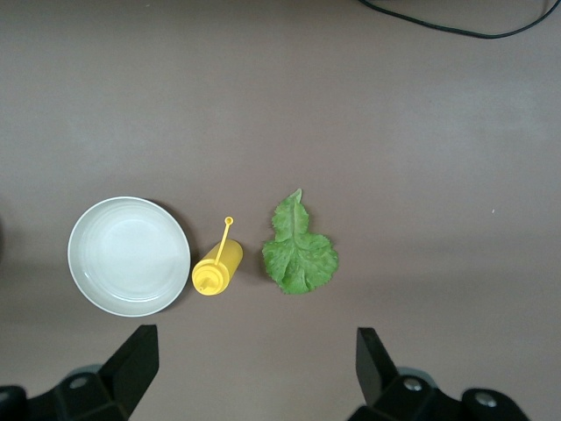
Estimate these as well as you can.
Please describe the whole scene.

A white plate, a yellow container with a thin spout or stick and a green leaf sit in a row on a plain grayish-brown surface. Black gripper parts reach in from the bottom corners. A dark cable curves across the top right.

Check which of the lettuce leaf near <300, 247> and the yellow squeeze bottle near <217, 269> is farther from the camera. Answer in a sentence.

Of the lettuce leaf near <300, 247> and the yellow squeeze bottle near <217, 269>, the one with the larger depth is the lettuce leaf.

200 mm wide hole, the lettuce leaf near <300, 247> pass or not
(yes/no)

yes

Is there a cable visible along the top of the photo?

Yes, a dark one.

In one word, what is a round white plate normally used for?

Serving

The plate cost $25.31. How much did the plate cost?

The plate cost $25.31.

